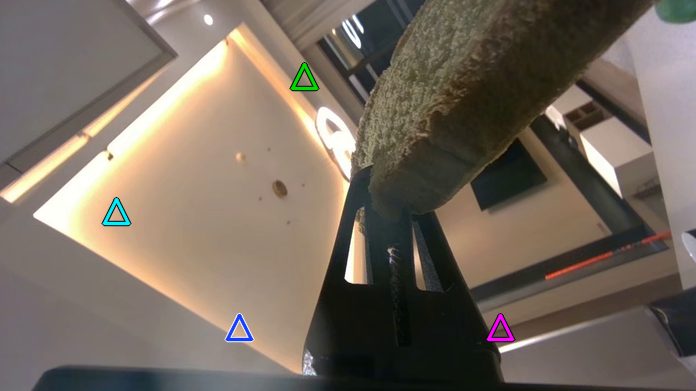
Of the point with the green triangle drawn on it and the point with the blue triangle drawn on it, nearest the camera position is the point with the blue triangle drawn on it.
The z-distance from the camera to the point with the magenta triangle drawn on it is 2.9 m.
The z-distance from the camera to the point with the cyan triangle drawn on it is 1.9 m.
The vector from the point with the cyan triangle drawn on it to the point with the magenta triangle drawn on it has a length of 2.9 m.
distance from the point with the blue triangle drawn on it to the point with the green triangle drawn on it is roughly 3.4 m
